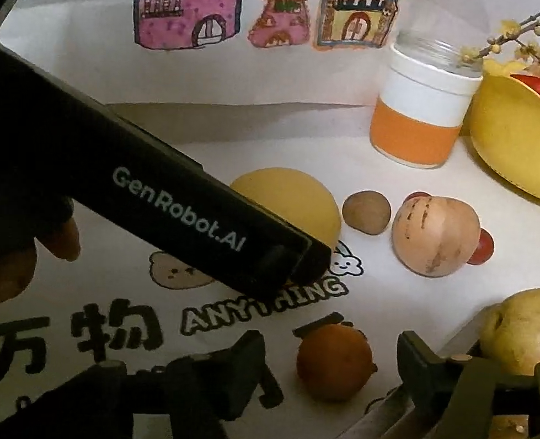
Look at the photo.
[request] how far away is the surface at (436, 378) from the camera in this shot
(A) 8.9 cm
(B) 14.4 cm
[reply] A
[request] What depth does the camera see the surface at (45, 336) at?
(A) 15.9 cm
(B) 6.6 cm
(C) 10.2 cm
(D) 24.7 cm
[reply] A
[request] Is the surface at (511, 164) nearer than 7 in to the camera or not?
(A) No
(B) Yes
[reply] A
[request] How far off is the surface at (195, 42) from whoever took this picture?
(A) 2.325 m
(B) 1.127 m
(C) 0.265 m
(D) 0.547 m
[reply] C
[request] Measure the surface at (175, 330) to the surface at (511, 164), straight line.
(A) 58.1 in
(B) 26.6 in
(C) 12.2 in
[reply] C
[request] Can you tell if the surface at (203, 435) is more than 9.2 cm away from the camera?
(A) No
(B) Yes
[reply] A
